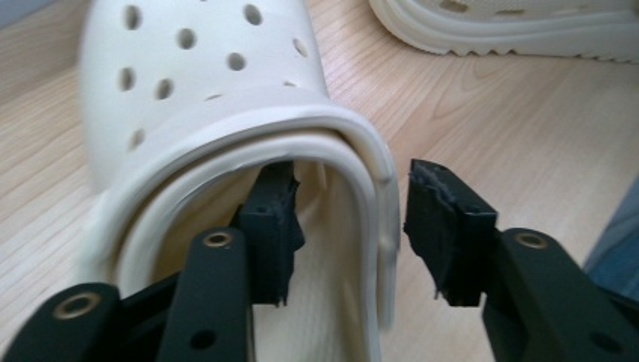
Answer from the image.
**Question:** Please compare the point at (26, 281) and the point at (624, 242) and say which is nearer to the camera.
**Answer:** The point at (26, 281), by the look of it.

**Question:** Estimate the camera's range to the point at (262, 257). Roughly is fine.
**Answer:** Somewhere near 7 cm.

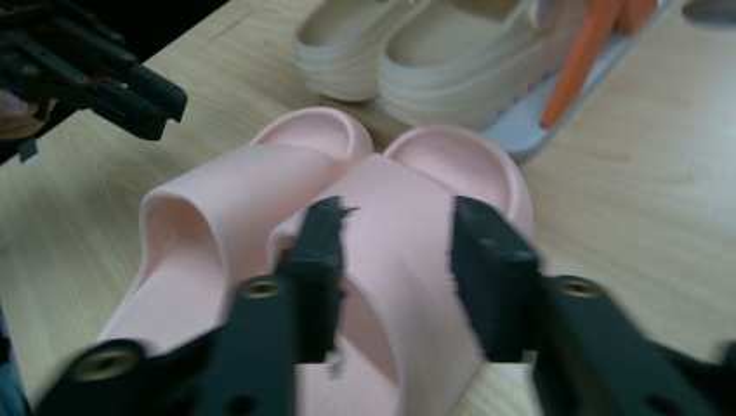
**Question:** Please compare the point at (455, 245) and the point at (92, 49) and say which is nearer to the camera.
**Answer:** The point at (455, 245), by the look of it.

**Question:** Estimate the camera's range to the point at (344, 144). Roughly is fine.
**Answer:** Somewhere near 25 cm.

